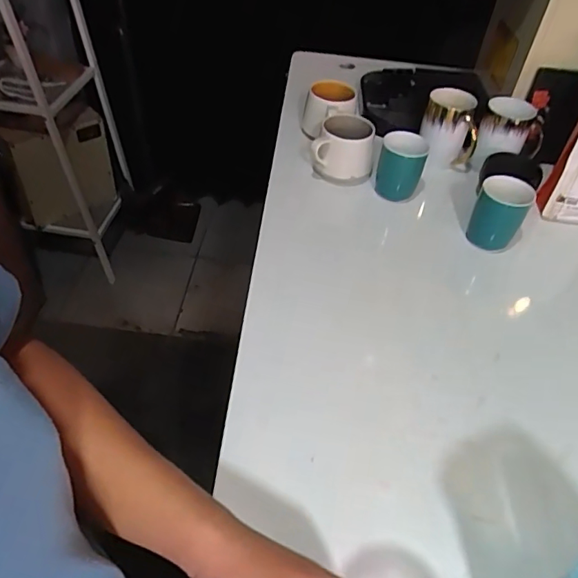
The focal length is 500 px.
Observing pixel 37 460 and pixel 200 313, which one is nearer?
pixel 37 460

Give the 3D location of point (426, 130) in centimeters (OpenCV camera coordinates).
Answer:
(21.2, -24.4, 77.6)

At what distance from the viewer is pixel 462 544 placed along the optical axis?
407mm

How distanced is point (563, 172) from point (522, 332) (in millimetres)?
326

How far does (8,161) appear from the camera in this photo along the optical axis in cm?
153.2

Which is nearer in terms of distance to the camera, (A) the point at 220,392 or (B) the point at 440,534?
(B) the point at 440,534

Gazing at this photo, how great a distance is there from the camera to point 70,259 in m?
1.894

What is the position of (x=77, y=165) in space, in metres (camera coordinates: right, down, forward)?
(-0.695, -0.405, 1.658)

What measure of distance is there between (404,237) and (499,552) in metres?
0.514

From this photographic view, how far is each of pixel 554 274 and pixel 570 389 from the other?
0.263 meters

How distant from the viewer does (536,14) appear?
0.748 m

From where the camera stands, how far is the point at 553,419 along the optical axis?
3.223 feet

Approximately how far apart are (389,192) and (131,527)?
592 millimetres

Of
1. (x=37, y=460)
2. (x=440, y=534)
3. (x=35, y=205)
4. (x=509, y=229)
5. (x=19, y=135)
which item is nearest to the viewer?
(x=37, y=460)

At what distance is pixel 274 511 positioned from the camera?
1.388 feet

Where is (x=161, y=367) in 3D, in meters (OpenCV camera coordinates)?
(-0.398, 0.245, 1.579)

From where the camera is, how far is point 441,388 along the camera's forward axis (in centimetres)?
98.8

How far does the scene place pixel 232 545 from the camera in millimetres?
297

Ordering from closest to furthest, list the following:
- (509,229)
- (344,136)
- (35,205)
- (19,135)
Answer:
(509,229) < (344,136) < (19,135) < (35,205)

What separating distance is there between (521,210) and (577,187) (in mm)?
147

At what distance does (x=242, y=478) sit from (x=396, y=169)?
1.580 ft

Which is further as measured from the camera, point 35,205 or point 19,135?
point 35,205

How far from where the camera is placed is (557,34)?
0.756 m
